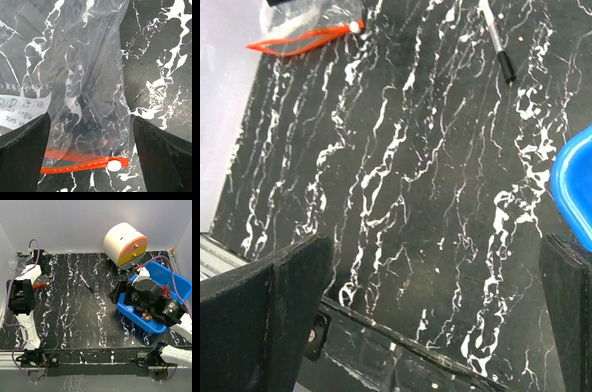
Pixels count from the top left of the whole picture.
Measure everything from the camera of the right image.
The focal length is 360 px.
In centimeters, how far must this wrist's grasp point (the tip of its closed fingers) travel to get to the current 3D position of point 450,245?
30.5

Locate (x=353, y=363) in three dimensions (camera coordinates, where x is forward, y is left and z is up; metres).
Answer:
(0.507, 0.058, -0.235)

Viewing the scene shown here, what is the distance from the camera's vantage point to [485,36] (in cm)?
46.4

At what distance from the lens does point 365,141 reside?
1.829ft

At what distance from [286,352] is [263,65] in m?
0.74

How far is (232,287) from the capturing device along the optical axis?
92mm

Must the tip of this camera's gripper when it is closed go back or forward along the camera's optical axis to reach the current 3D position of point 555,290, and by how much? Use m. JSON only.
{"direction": "back", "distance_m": 0.029}

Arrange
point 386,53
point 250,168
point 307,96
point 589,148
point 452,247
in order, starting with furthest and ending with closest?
point 250,168 > point 307,96 > point 386,53 > point 452,247 > point 589,148

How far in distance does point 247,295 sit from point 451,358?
1.259ft

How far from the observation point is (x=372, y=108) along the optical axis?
560 millimetres

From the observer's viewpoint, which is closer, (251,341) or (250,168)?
(251,341)

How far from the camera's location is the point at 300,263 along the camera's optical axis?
0.12 meters

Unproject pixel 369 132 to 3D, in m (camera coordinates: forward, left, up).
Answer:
(0.556, 0.038, 0.098)

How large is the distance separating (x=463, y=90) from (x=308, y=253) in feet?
1.30

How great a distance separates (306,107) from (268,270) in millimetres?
584

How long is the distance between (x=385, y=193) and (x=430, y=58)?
8.07 inches

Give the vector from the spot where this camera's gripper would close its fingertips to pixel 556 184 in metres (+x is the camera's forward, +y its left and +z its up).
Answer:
(0.114, -0.110, 0.028)

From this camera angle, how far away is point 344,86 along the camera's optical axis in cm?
60.4

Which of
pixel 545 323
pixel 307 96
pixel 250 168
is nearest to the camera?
pixel 545 323

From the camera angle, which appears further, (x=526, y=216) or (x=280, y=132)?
(x=280, y=132)

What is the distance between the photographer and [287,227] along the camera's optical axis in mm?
628

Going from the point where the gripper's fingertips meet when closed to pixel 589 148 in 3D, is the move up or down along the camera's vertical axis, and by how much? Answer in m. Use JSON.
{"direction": "up", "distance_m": 0.056}

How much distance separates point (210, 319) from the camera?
0.08 m

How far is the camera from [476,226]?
0.43 meters

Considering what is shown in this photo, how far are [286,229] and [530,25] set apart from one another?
485 millimetres

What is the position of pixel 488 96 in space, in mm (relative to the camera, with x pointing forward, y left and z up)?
(447, -120, 129)
